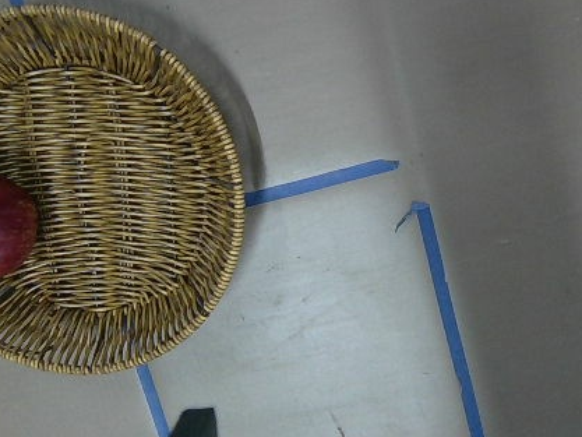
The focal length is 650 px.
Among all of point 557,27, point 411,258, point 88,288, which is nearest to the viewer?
point 557,27

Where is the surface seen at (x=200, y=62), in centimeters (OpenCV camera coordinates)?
(-6.2, -10.8, 45.9)

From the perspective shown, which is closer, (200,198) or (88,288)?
(200,198)

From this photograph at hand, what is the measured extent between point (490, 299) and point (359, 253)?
0.332 feet

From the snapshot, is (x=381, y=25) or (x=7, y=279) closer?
(x=381, y=25)

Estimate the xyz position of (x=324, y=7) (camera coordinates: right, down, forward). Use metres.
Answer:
(0.023, -0.141, 0.436)

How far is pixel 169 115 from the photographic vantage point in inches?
18.29

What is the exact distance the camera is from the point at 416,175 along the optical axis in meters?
0.45

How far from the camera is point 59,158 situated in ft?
1.59

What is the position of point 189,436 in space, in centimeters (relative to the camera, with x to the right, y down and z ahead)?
(-1.9, 4.1, 12.6)

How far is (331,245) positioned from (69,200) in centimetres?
19.3

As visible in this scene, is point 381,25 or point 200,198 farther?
point 200,198

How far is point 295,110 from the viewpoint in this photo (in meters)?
0.46

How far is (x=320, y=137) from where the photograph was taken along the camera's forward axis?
1.500 feet

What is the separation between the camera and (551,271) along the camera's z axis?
1.479ft

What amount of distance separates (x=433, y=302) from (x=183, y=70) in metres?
0.24

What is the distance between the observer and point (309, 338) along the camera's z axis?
1.615ft

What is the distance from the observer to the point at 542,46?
41.8 centimetres

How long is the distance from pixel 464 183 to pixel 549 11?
0.414ft

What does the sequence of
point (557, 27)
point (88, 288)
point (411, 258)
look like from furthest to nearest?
point (88, 288), point (411, 258), point (557, 27)

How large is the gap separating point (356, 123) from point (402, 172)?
0.154 feet

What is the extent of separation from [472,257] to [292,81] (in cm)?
17.8

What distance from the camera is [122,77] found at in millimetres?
463
